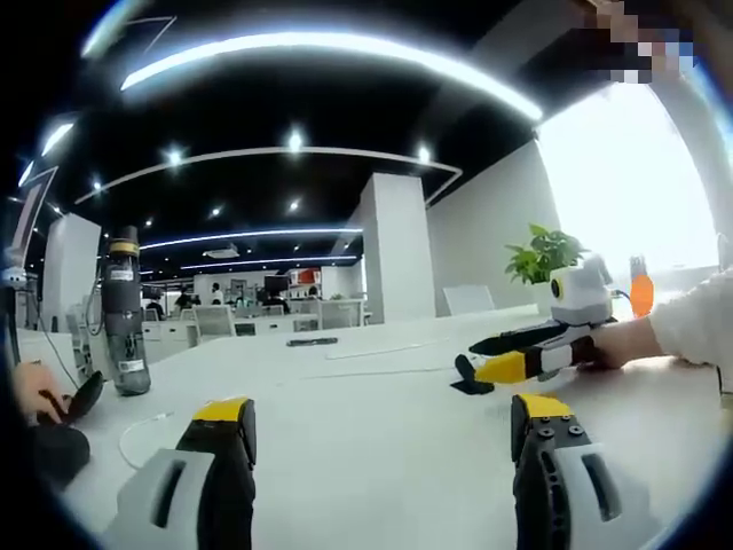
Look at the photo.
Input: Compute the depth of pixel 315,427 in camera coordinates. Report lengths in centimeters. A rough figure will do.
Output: 17 cm
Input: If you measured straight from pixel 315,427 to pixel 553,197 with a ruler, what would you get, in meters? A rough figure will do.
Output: 2.73 m
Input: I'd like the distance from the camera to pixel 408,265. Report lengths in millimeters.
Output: 3049 mm
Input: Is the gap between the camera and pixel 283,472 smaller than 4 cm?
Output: No
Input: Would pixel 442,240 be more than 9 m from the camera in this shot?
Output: No
